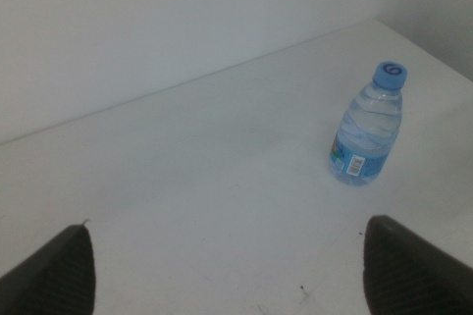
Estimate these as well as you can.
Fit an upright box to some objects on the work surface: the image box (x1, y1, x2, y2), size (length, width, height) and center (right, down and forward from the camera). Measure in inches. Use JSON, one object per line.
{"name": "clear plastic water bottle", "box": [331, 62, 407, 185], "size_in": [2.4, 1.4, 6.4], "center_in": [5.8, -1.1, 20.2]}

